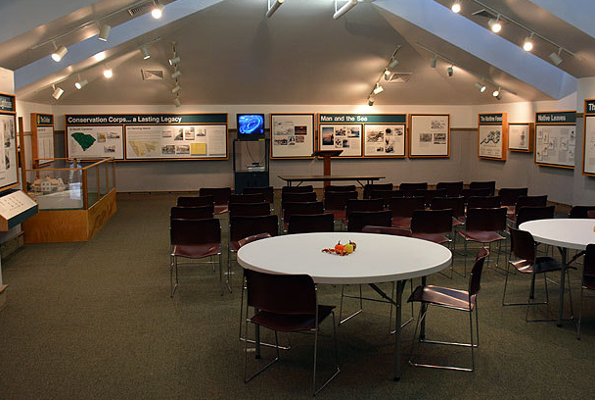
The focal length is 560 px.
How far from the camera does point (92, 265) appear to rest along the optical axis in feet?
24.0

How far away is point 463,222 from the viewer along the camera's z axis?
24.9ft

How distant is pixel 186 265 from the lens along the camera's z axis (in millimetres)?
7242

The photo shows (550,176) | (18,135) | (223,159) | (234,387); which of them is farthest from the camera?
(223,159)

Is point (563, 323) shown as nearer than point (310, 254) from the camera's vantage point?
No

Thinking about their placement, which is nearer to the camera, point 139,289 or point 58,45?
point 139,289

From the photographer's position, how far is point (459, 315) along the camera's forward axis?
17.1ft

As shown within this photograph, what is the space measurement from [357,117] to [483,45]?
460 centimetres

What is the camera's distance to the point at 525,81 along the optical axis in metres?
11.1

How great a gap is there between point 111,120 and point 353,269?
11.5 m

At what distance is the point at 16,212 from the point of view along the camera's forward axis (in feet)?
23.4

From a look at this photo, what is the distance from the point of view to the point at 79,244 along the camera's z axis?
8.58 metres

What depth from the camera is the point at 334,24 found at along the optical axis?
10882 millimetres

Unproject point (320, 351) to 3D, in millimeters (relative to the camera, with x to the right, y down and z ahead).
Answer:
(180, 1181, 4410)

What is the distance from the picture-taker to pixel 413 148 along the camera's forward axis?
15328 millimetres

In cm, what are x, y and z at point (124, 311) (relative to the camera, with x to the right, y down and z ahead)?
(-166, 107, 546)

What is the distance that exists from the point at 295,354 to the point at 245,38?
8.29 metres

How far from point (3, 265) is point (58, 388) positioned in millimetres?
4139

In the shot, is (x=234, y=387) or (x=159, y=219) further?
(x=159, y=219)

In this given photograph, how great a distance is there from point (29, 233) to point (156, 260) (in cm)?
247

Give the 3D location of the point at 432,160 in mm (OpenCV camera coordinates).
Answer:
(3700, -1089, 15451)

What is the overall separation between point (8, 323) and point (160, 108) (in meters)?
9.50

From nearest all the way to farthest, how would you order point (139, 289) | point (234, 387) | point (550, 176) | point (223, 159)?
point (234, 387) < point (139, 289) < point (550, 176) < point (223, 159)
